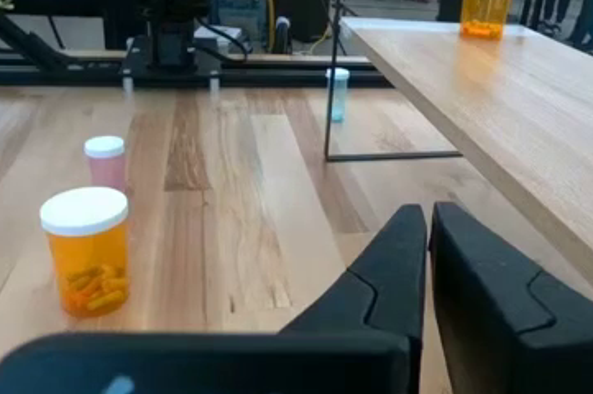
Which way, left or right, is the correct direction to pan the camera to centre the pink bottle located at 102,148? left
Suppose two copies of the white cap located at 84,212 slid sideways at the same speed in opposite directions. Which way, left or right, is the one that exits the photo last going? right
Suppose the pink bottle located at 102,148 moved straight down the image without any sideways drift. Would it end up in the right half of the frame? no
